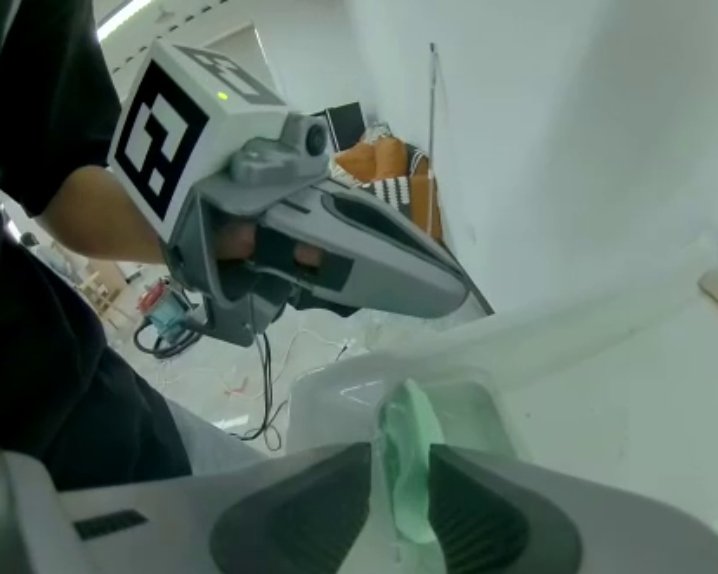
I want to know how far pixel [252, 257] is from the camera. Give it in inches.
~5.4 in
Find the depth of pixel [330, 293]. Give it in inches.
~5.0 in
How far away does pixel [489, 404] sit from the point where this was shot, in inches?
~6.2 in
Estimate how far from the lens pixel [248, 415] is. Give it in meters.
~1.185 m
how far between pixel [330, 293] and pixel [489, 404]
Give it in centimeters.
~13.4 cm
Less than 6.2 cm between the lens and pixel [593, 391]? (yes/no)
No
